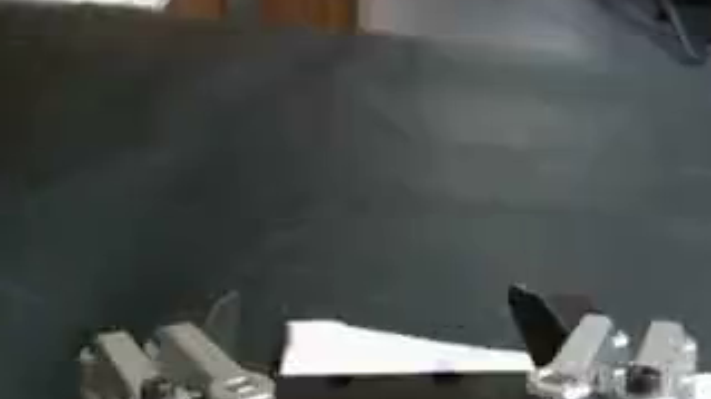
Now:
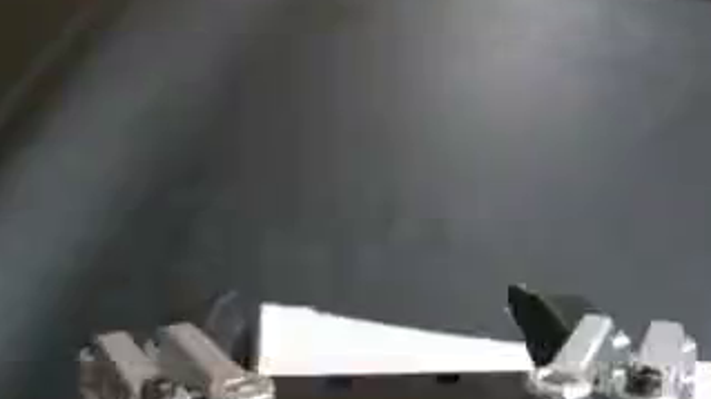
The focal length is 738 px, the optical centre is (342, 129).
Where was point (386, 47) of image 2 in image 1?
[344, 253]
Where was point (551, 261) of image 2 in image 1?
out of view
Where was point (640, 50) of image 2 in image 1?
out of view
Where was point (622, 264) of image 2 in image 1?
out of view
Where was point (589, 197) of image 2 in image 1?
out of view
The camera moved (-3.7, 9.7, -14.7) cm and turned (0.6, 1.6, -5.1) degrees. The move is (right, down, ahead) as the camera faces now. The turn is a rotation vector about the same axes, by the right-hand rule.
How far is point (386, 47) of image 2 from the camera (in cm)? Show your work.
Same point in image 1: (344, 253)
Lens distortion: small
Without the rotation = (344, 253) rotated by (-0.6, -1.6, 5.1) degrees = (312, 260)
Parallax in y = 260 - 47 = 213 px
Pixels from centre = 260 - 129 = 131 px
Depth = (focal length * move down - pixels from centre * move ahead) / parallax = (738 * 9.7 - 131 * (-14.7)) / 213 = (7158.6 - (-1925.7)) / 213 = 9084.3 / 213 = 42.6 cm
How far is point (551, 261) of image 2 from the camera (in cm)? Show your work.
Same point in image 1: out of view, so can't triangulate
Depth by eye ~ 30.6 cm
